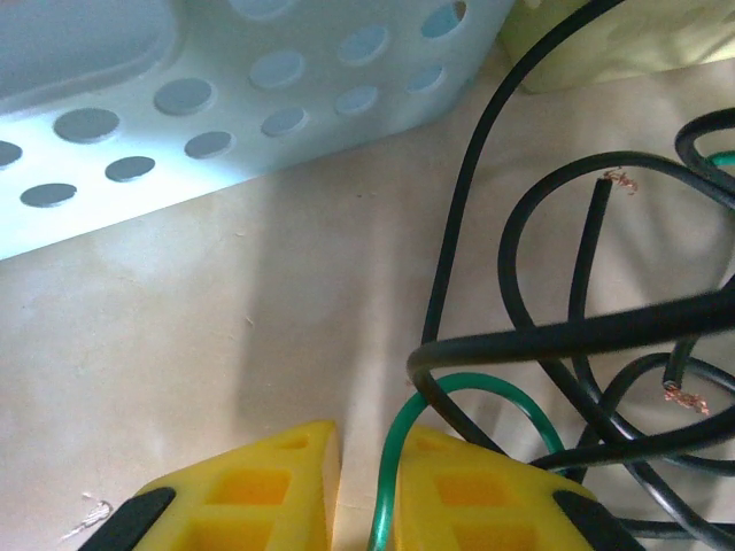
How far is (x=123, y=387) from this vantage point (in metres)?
0.095

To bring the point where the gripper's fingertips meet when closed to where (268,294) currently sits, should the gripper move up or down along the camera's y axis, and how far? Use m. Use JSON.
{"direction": "up", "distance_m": 0.031}

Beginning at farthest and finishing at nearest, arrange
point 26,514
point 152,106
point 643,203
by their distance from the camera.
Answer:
point 643,203 → point 26,514 → point 152,106

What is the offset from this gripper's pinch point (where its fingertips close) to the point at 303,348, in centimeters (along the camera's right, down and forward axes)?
(-1.3, -1.9, 0.6)

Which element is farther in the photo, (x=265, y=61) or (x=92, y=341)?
(x=92, y=341)

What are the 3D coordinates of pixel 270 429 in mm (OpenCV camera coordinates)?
(-19, 32, 95)

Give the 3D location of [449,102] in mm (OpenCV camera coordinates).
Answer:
(21, -42, 107)

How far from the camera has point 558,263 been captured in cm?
10.8

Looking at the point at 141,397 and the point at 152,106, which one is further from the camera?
the point at 141,397

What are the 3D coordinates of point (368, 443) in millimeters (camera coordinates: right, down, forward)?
(2, 35, 95)

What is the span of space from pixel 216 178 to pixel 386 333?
51mm

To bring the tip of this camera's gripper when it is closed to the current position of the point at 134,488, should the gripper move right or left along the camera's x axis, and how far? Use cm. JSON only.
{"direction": "left", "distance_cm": 4.6}

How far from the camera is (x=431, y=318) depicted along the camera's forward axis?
0.101m

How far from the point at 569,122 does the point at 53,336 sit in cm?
13.4

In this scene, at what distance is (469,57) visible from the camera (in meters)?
0.089

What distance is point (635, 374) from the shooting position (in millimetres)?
99

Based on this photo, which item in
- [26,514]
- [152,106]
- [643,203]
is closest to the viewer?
[152,106]

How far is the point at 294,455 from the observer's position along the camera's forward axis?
0.075 m

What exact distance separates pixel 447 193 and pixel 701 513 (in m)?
0.089

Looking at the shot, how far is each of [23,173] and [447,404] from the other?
0.079 m

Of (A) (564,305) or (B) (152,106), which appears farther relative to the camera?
(A) (564,305)

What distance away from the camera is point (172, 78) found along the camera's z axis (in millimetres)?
63

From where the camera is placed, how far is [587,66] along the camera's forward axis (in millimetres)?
115

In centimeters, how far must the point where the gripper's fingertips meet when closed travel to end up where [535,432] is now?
3.8

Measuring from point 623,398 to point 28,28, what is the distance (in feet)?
0.550

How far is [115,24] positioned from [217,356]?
0.088 metres

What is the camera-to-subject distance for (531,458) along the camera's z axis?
9.6 cm
